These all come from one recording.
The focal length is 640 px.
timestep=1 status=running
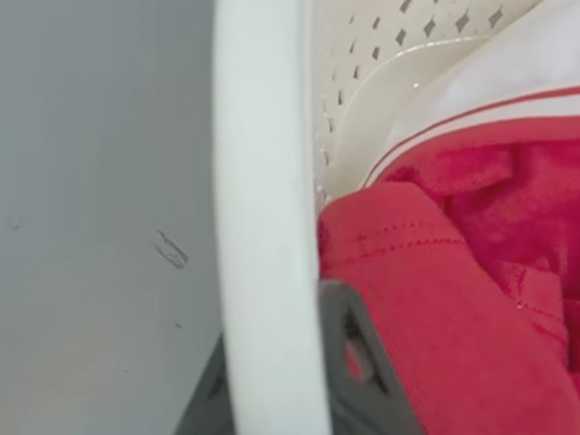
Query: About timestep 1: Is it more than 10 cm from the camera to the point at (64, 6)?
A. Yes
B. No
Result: A. Yes
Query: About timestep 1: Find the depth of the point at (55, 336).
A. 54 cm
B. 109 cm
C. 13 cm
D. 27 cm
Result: D. 27 cm
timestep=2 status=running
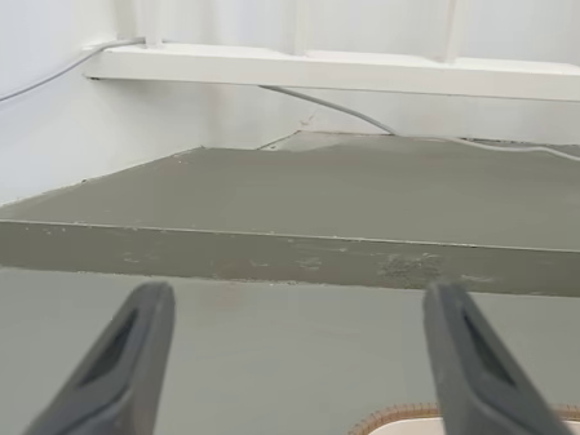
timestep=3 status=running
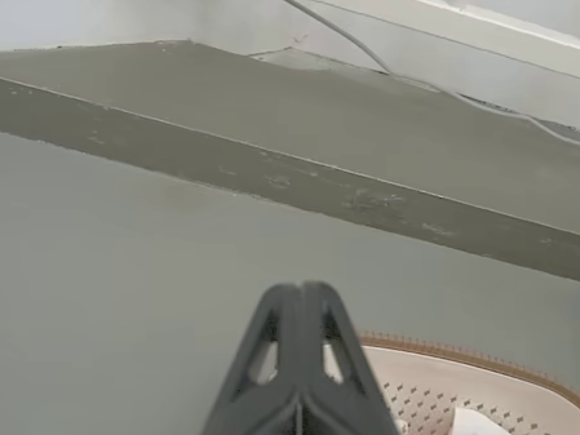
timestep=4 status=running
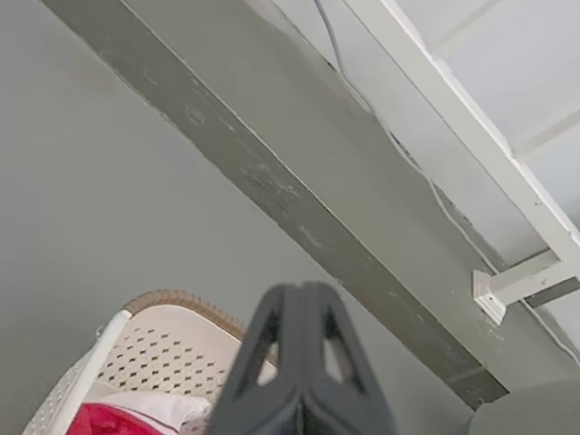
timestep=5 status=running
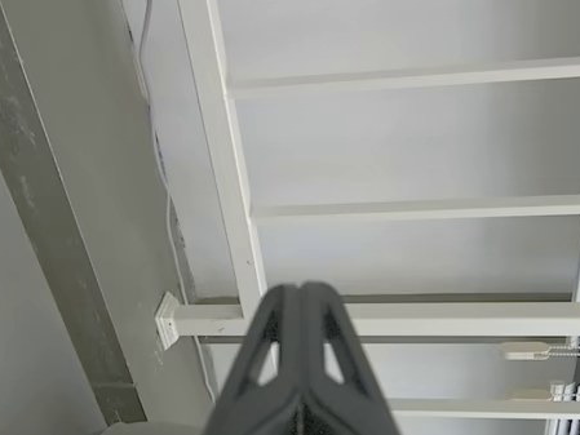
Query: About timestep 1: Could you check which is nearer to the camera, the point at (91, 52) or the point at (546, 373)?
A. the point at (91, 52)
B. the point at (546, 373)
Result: B. the point at (546, 373)
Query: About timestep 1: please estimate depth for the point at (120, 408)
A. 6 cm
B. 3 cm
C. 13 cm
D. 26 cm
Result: D. 26 cm
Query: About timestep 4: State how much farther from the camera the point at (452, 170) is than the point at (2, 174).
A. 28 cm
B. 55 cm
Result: B. 55 cm
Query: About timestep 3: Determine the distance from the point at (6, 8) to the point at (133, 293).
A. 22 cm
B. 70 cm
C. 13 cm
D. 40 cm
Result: D. 40 cm
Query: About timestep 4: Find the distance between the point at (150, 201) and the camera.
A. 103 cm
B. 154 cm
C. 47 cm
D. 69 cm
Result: D. 69 cm
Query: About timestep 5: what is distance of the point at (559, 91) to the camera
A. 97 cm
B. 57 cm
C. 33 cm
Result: A. 97 cm
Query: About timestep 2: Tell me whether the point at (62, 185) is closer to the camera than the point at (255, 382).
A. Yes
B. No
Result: B. No
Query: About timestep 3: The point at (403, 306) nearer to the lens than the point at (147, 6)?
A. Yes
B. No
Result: A. Yes
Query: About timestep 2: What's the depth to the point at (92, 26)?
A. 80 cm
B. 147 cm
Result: A. 80 cm
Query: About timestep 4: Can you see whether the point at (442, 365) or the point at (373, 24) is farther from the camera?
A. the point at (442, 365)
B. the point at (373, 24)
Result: A. the point at (442, 365)
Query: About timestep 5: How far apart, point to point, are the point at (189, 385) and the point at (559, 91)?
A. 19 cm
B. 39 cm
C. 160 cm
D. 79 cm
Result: D. 79 cm
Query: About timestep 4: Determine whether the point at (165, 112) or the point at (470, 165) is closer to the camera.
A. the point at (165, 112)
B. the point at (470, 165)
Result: A. the point at (165, 112)
